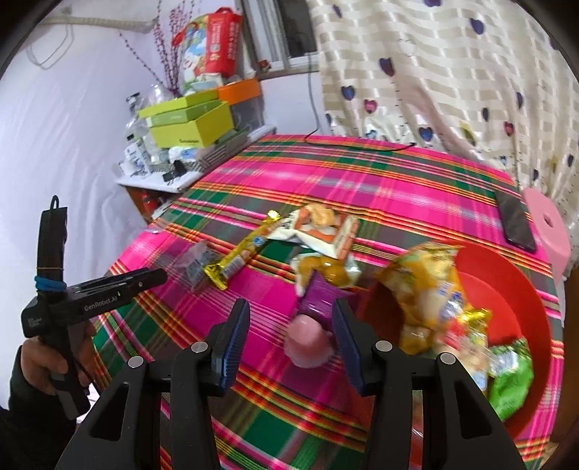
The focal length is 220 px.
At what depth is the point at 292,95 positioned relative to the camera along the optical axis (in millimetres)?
683

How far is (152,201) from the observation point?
98.4 cm

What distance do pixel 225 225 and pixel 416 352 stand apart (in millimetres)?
323

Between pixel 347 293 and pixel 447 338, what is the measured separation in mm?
102

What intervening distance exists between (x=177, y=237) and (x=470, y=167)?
0.665m

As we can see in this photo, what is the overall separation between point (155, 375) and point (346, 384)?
0.540 feet

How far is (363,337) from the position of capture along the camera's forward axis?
82 mm

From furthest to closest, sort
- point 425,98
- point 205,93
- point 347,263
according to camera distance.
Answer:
point 205,93 > point 425,98 > point 347,263

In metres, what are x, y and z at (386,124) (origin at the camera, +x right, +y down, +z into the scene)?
(0.300, -0.374, 0.567)

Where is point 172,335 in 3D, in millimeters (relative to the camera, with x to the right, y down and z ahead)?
(-142, 109, 228)

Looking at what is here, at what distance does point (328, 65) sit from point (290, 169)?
0.369 m

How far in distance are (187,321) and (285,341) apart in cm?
13.2

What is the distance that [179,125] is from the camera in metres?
0.517

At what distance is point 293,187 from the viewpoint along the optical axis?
1.321 ft

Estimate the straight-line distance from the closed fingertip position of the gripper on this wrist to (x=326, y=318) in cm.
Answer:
7.1

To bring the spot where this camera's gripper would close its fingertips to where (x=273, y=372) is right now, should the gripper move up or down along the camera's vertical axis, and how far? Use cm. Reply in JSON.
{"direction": "down", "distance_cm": 8.3}

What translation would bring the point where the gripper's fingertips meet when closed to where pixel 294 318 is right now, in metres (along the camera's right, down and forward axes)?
(0.004, 0.026, 0.054)

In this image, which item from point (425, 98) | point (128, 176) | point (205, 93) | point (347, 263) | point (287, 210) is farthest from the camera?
point (128, 176)

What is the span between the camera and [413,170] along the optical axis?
15.49 inches

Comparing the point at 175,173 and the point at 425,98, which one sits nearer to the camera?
the point at 425,98

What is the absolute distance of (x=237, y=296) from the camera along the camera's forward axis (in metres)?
0.256

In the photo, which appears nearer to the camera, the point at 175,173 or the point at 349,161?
the point at 349,161

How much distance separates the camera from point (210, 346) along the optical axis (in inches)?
3.03

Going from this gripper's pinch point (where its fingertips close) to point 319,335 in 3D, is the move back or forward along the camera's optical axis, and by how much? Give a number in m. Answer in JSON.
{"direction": "forward", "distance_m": 0.040}

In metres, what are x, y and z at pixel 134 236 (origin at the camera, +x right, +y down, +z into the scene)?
(-0.898, -0.051, 1.064)

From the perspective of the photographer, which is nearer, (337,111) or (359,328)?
(359,328)

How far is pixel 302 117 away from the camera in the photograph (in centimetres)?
72.3
